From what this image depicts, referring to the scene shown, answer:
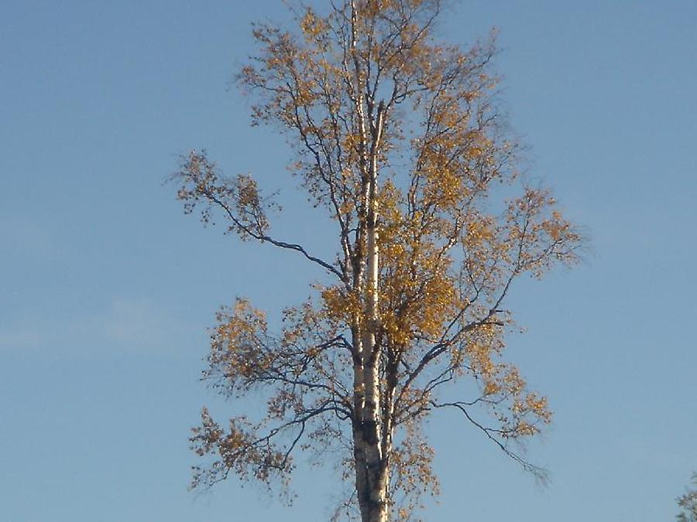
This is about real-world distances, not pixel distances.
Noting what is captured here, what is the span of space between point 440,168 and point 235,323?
4.83 metres

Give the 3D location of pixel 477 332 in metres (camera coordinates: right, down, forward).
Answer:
(2.38, 1.33, 26.00)

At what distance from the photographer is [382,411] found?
82.8ft

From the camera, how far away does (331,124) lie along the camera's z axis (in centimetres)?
2691

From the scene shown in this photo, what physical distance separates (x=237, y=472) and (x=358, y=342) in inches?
125

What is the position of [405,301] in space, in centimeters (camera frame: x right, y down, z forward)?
(102, 74, 2538)

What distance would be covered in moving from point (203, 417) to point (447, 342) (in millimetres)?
4601

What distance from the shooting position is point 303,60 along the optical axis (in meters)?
27.1

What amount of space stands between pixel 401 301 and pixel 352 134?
350 cm

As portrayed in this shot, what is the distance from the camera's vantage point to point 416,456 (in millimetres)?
26719

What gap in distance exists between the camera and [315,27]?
27172 mm

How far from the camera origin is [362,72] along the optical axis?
2680 centimetres

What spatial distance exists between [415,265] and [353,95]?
12.0 feet

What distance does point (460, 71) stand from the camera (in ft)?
88.7

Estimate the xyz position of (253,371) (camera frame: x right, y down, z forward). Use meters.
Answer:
(-1.70, 1.98, 25.25)

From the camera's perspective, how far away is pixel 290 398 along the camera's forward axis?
25406 millimetres

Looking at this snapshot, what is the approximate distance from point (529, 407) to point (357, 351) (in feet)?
11.0

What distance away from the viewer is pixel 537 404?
2567 centimetres
